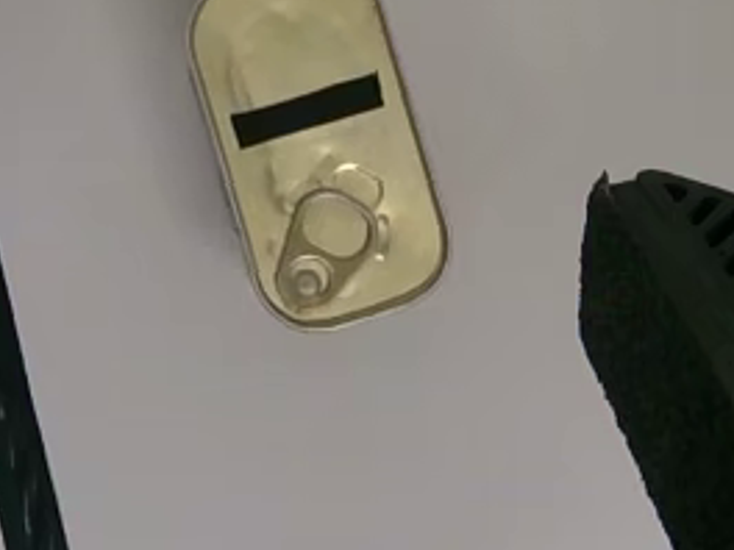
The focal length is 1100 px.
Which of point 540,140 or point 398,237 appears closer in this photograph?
point 398,237

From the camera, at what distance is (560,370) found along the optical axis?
1.202 ft

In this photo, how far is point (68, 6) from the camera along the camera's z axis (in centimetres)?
33.0

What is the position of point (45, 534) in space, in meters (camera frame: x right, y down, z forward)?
(-0.097, 0.078, 0.336)

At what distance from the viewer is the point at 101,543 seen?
1.112ft

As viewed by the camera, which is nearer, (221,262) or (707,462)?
(707,462)

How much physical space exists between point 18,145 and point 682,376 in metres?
0.275

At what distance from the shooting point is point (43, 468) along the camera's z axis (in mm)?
335

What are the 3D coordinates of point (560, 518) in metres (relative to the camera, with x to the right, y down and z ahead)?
(0.061, 0.077, 0.368)

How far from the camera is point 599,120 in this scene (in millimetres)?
366

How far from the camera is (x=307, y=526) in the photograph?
1.153 feet

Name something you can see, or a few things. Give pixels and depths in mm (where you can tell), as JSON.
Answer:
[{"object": "pull ring", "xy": [335, 231]}, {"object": "short black strip", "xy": [312, 106], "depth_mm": 301}]

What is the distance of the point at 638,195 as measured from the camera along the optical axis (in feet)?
0.365

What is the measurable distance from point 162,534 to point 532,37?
19.8 centimetres

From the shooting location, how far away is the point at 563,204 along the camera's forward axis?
0.365m

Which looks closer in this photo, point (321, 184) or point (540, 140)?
point (321, 184)

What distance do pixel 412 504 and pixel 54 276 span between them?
133 millimetres

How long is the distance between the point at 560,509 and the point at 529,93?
5.32 inches
